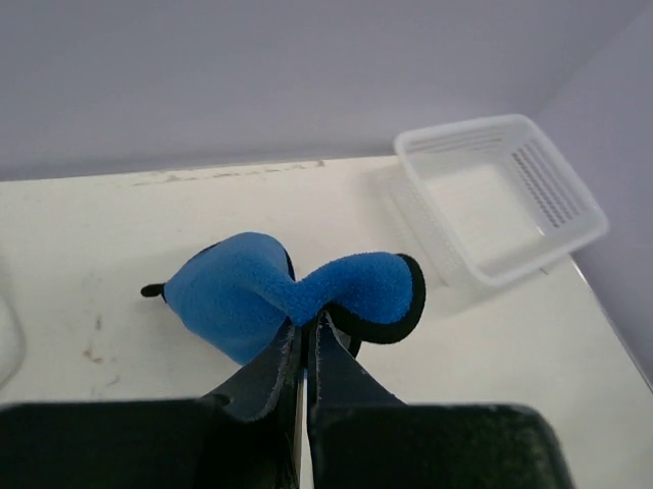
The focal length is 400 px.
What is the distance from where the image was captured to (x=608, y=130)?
714mm

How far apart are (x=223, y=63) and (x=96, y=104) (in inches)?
5.72

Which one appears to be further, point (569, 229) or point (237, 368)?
point (569, 229)

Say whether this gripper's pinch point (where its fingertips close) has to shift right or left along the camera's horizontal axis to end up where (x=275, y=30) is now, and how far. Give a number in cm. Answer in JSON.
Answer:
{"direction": "left", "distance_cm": 5.3}

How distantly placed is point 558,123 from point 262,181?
0.61 metres

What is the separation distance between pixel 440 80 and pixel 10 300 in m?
0.62

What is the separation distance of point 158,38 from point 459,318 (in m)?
0.53

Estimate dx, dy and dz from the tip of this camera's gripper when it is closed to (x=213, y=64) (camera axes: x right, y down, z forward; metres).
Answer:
(-0.124, -0.227, 0.287)

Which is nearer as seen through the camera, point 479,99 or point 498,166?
point 479,99

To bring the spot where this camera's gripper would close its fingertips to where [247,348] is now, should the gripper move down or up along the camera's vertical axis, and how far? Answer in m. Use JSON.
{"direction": "down", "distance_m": 0.025}

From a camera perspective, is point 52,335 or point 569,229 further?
point 569,229

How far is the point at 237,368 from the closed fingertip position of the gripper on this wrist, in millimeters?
351

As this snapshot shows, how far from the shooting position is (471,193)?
29.13 inches

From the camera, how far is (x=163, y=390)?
0.43 meters

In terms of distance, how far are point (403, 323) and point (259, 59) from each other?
400mm

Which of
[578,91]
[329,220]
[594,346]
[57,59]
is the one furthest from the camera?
[578,91]

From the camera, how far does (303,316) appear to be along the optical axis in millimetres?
130

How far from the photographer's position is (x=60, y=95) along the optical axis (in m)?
0.40

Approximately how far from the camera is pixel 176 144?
0.53 metres

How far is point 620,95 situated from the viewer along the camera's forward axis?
0.69 m

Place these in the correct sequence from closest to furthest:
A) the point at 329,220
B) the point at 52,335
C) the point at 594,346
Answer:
the point at 52,335 → the point at 329,220 → the point at 594,346

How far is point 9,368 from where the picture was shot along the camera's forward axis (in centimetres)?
38.8

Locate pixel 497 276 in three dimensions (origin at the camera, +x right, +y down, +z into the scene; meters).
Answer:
(0.219, 0.038, 0.529)

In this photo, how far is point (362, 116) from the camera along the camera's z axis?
24.11 inches

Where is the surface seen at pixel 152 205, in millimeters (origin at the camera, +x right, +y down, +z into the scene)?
(-236, -56, 518)

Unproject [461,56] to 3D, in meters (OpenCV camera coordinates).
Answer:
(0.185, -0.276, 0.568)

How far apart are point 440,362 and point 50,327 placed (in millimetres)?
478
